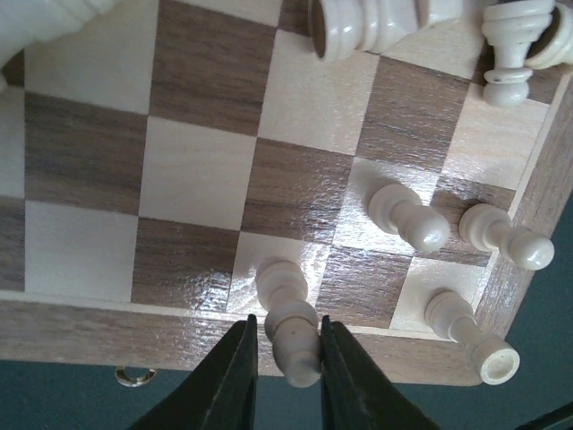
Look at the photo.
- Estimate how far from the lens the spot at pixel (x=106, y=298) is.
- The depth is 11.1 centimetres.
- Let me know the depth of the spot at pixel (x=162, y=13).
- 8.9 centimetres from the camera.
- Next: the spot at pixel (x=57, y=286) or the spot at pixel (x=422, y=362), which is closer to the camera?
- The spot at pixel (x=57, y=286), I think.
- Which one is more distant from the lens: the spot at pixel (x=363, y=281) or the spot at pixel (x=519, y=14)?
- The spot at pixel (x=363, y=281) is the more distant one.
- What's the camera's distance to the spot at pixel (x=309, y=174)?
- That's 10.8 centimetres.
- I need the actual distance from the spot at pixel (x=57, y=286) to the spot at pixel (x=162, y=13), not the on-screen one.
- I'd say 8.5 centimetres.
